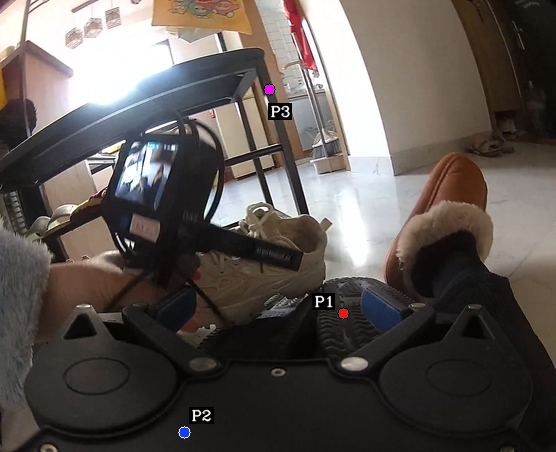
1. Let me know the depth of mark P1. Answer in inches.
10.2 in
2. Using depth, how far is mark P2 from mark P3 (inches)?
21.9 in
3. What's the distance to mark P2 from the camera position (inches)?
1.3 in
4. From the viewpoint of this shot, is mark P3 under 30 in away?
yep
